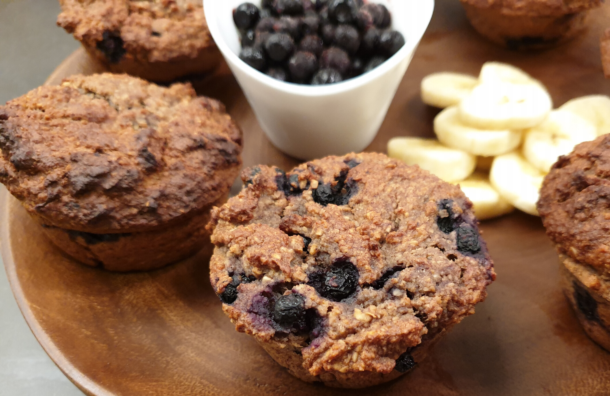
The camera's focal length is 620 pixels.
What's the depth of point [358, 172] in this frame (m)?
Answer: Approximately 0.177 m
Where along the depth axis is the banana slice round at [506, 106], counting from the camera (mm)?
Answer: Approximately 217 mm
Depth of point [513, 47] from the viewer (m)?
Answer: Approximately 0.255 m
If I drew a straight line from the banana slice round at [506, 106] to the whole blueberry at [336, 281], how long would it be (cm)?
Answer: Approximately 10.5 cm
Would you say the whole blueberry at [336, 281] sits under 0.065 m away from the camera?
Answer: No
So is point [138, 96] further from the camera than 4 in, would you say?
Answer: Yes
